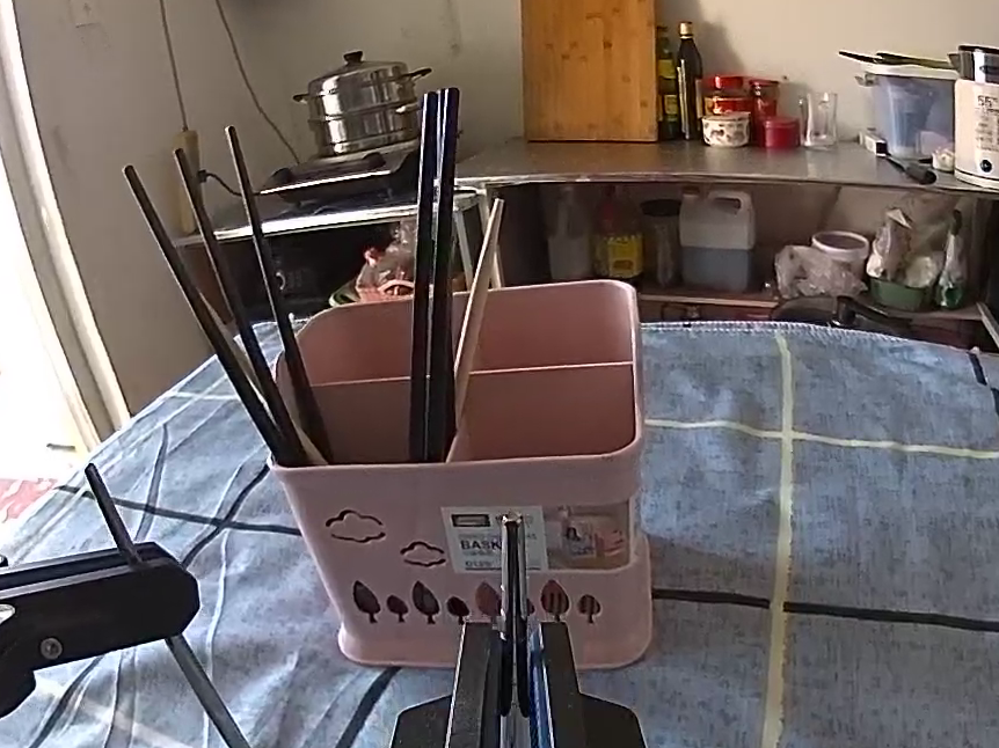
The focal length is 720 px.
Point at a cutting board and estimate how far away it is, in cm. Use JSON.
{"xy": [591, 11], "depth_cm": 128.5}
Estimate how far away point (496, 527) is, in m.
0.266
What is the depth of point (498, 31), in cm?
141.4
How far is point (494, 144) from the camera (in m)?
1.561
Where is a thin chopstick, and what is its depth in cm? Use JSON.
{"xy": [282, 455], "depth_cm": 27.5}
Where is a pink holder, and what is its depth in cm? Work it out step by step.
Position in the image: (405, 539)
Endpoints: (284, 489), (639, 472)
Size in the image = √((639 − 284)² + (489 − 472)²) = 355 px
True size ≈ 13.5 cm
Distance from the camera = focal length × true size ÷ size in the image = 720 × 13.5 ÷ 355 = 27.4 cm
